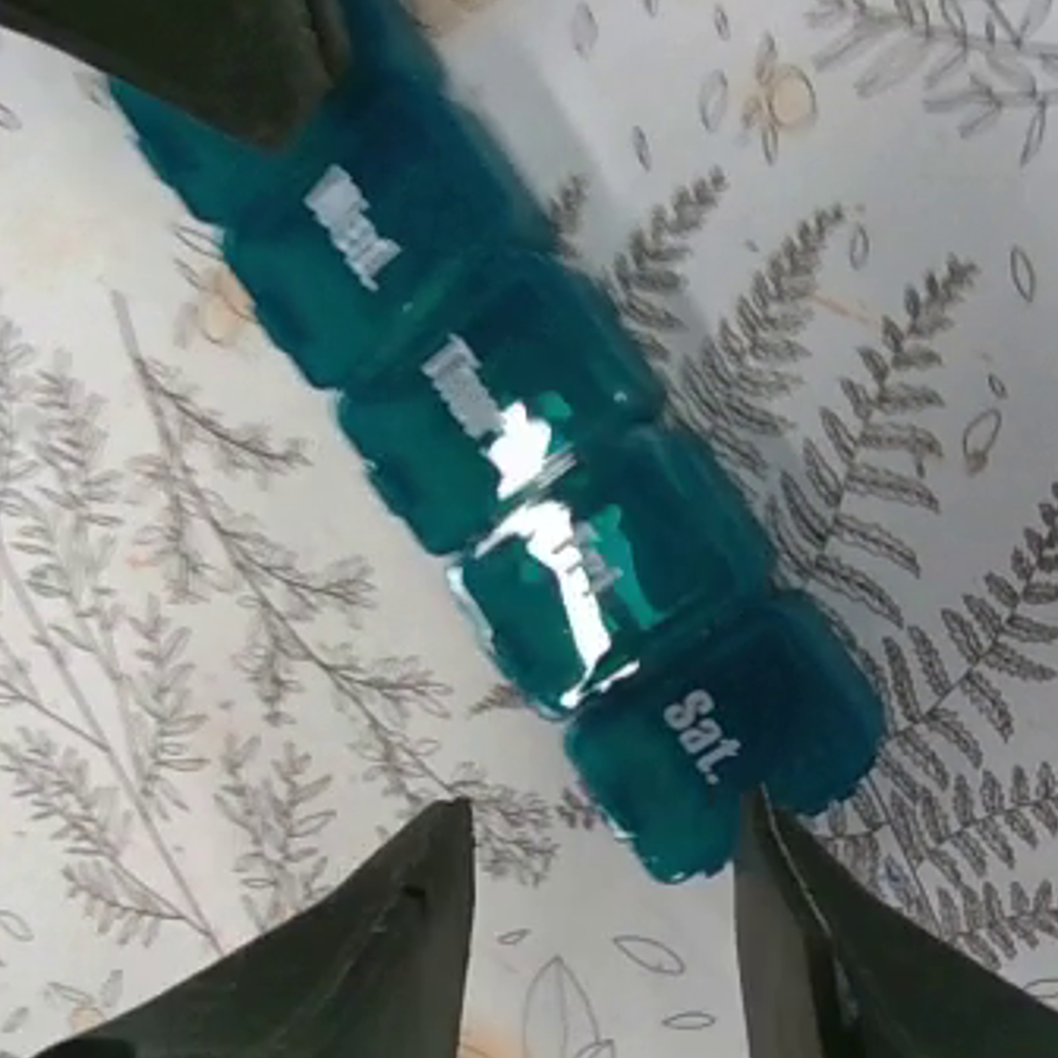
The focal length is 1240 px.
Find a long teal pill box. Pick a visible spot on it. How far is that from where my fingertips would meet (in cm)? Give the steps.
Where the fingertips would meet: pixel (603, 828), depth ≈ 14.9 cm
Long teal pill box: pixel (385, 244), depth ≈ 16.8 cm
Ahead = object depth − fingertip depth = 16.8 − 14.9 = 1.9 cm
Right of the fingertips ≈ -3.0 cm
Down from the fingertips ≈ -7.7 cm
Total distance = √(ahead² + right² + down²) = √(1.9² + (-3.0)² + (-7.7)²) = 8.5 cm
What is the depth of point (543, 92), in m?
0.180
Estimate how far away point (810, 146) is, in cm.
17.2
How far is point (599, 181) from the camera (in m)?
0.181
